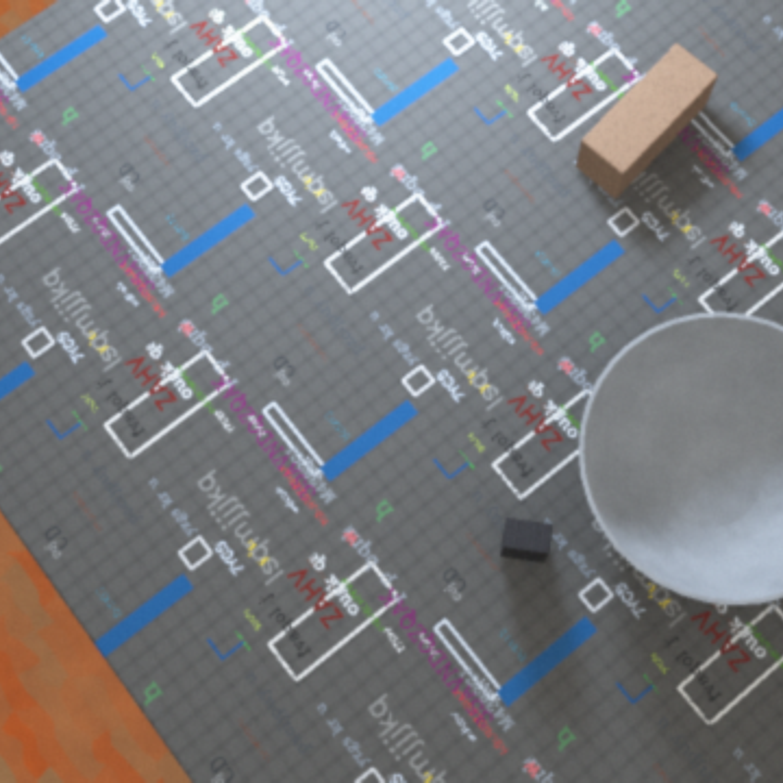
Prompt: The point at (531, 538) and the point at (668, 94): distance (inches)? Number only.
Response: 13.5

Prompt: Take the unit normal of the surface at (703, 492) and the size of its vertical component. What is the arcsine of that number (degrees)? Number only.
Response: 90

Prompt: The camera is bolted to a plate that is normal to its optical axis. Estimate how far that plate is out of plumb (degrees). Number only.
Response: 75

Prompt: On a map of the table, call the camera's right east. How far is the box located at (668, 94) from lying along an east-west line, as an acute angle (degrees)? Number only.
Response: 46

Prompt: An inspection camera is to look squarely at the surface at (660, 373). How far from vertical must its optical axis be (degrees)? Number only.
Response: 50

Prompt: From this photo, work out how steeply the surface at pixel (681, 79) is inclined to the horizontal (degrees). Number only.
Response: 0

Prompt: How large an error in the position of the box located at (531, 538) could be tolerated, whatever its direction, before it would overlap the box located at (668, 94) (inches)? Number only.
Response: 10.2

